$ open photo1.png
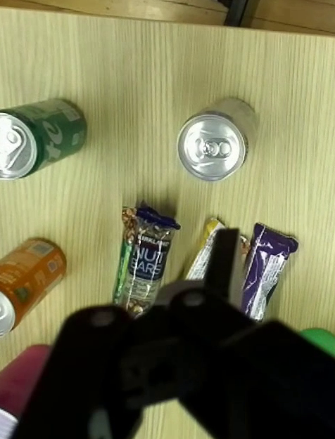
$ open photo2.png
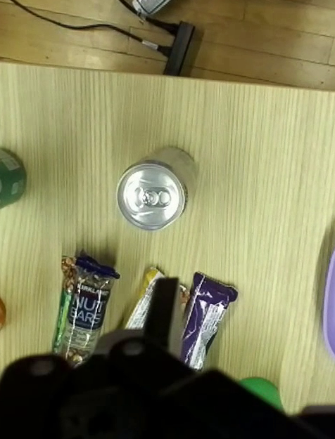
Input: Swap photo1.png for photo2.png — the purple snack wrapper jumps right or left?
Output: left
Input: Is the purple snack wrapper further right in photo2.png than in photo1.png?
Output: no
